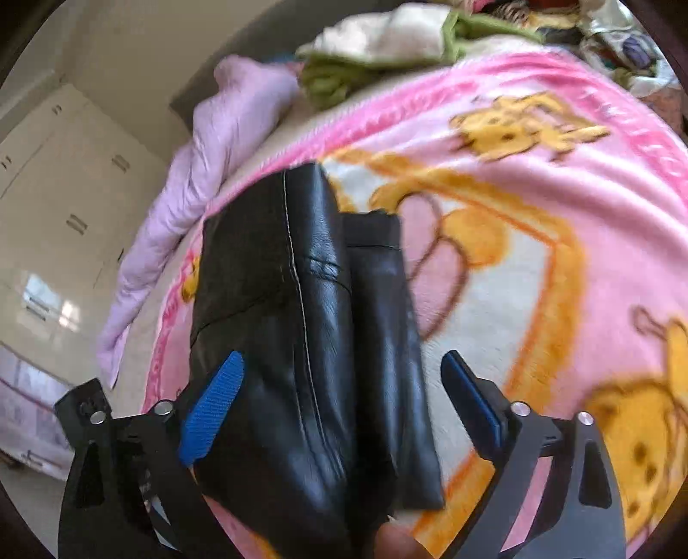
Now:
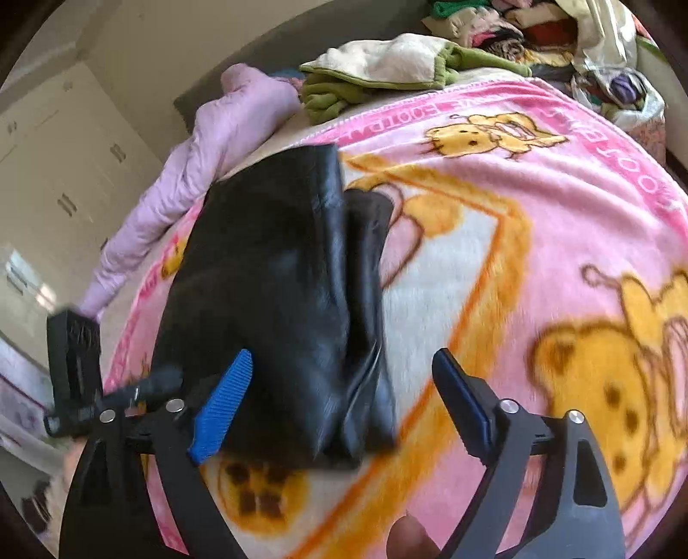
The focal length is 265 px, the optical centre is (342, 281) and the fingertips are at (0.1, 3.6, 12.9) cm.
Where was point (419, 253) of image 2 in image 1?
[466, 291]
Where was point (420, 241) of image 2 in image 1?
[466, 275]
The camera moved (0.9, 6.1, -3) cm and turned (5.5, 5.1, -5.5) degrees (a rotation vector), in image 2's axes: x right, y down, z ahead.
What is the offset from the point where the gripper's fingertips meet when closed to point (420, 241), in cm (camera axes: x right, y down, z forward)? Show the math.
Same point in image 1: (466, 275)
Lens distortion: small
With the camera's turn undone = (466, 275) rotated by (-5.5, -5.1, 5.5) degrees = (438, 311)
Shift in y = 311 - 241 = 70 px
Pixels from centre = 311 - 281 = 30 px
Depth = (focal length * move down - pixels from centre * move ahead) / shift = (265 * 6.1 - 30 * (-3)) / 70 = (1616.5 - (-90)) / 70 = 1706.5 / 70 = 24.4 cm
Right of the camera ~ 7.5 cm
Down from the camera ~ -3.9 cm
Offset = (right, down, depth) - fingertips = (7.5, -3.9, 24.4) - (0.1, 3.6, 12.9) = (7.4, -7.5, 11.5) cm
Between the fingers? no
